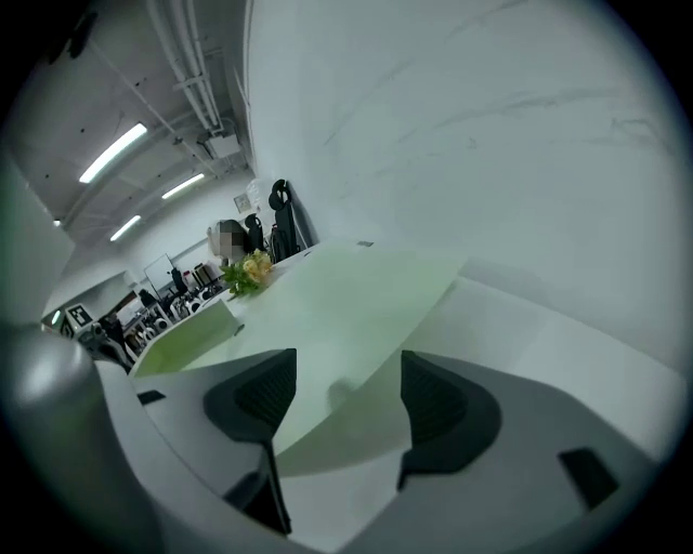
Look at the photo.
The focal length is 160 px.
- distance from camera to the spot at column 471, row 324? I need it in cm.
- Approximately 13.8 centimeters.
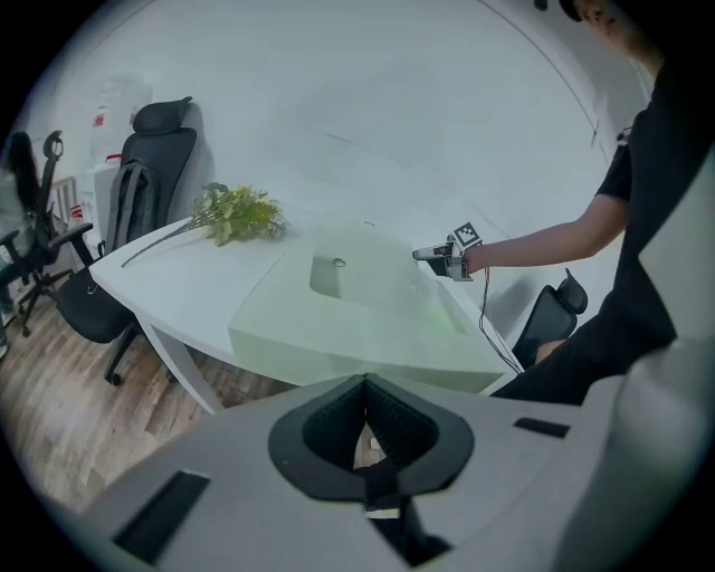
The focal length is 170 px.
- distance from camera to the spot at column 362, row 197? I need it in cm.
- Approximately 60.0 centimeters.
